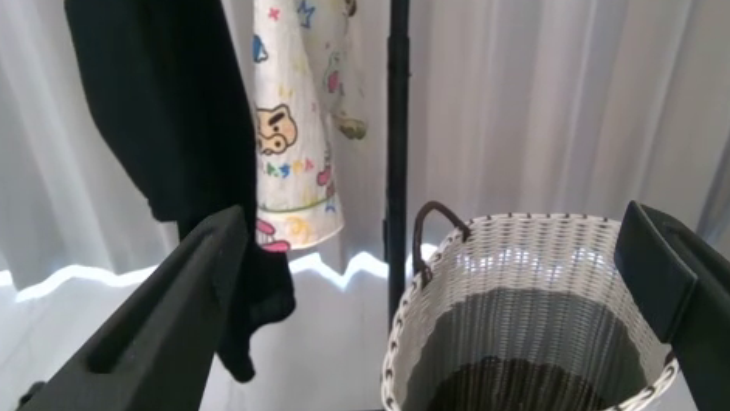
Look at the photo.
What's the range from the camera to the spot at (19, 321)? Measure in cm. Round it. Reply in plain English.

The distance between the lens and the spot at (19, 321) is 124 cm.

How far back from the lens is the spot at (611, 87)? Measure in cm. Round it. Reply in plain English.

Seen from the camera, the spot at (611, 87) lies at a depth of 132 cm.

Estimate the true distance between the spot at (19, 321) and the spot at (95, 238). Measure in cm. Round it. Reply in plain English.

The estimated distance from the spot at (95, 238) to the spot at (19, 321) is 27 cm.

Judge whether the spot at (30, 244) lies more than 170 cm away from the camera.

no

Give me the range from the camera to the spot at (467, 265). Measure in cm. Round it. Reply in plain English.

From the lens, the spot at (467, 265) is about 85 cm away.

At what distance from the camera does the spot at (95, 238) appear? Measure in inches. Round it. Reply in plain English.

From the viewpoint of this photo, the spot at (95, 238) is 55 in away.

